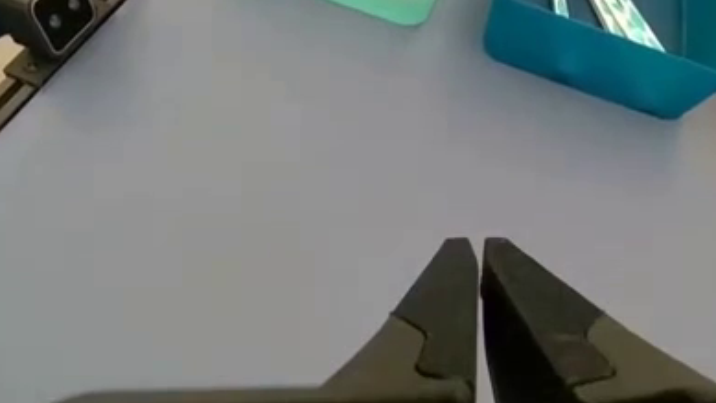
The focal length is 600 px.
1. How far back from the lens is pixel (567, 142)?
0.424 m
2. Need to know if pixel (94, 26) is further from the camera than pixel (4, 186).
yes
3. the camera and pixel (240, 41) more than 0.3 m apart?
yes
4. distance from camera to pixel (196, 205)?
0.371 m
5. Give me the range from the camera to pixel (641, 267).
0.381 m
